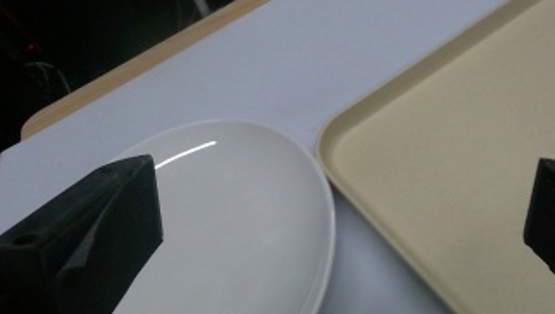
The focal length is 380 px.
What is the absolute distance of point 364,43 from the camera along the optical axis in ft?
0.978

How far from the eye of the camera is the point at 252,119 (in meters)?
0.280

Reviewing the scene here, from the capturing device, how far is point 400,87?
241mm

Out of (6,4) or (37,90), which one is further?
(6,4)

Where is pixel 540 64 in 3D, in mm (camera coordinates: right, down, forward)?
(164, -58, 219)

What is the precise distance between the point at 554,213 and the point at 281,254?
0.138m

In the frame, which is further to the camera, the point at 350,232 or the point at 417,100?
the point at 417,100

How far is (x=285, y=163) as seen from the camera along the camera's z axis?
0.769 ft

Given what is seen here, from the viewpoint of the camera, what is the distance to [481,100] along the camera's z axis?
21.7cm

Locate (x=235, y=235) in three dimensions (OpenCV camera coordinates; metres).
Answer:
(-0.024, 0.045, 0.216)

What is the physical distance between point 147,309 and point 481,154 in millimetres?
197

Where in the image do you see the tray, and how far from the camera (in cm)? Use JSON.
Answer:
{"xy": [473, 142], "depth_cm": 20.1}

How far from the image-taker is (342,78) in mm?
278

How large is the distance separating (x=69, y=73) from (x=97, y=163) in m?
1.540

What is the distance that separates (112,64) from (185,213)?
1597 millimetres

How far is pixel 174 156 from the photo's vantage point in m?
0.276

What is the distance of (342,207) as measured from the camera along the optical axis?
0.676 ft

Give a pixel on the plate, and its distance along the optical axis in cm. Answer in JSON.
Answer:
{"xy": [233, 235], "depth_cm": 21.7}
